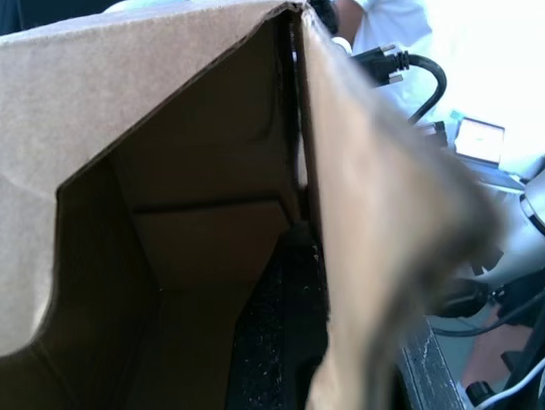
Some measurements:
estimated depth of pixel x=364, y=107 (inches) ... 2.4
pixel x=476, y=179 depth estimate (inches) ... 2.1
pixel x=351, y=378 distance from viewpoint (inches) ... 2.3
